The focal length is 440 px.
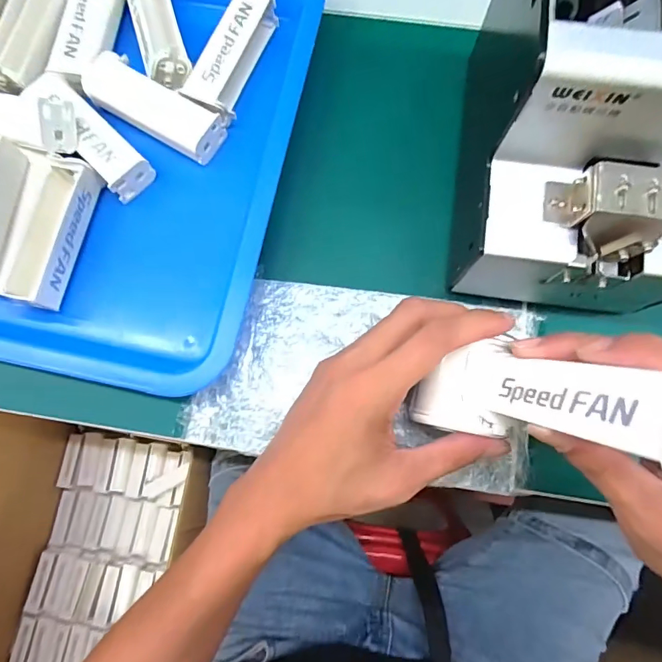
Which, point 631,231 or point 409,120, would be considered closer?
point 631,231

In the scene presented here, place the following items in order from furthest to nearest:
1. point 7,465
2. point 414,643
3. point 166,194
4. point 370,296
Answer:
point 7,465 → point 414,643 → point 166,194 → point 370,296

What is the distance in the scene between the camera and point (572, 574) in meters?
0.483

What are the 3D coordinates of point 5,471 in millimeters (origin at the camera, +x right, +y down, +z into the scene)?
(-544, 234, 738)

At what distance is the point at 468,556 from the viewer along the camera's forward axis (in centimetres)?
50.9

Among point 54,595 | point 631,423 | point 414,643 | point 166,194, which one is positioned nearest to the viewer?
point 631,423

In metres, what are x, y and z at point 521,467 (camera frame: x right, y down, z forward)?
(0.123, 0.088, 0.285)

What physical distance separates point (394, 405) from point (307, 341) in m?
0.097

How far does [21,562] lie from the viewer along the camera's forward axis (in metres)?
0.807

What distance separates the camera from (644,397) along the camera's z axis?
0.152 meters

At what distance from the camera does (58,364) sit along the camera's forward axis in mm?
280

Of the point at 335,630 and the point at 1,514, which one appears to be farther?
the point at 1,514

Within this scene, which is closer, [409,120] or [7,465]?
[409,120]

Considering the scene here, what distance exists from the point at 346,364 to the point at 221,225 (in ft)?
0.612

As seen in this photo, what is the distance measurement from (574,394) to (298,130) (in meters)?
0.282

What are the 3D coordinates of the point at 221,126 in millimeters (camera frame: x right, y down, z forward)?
(-81, -151, 326)

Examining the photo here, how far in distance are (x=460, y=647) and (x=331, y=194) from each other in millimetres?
448

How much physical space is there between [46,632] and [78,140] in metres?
0.935

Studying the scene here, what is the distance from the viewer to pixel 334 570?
0.466 meters

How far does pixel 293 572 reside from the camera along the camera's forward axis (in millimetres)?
463

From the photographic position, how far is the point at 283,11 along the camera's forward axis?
34.8 cm

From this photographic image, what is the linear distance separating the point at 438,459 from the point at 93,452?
0.867 metres

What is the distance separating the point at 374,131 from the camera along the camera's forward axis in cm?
35.5
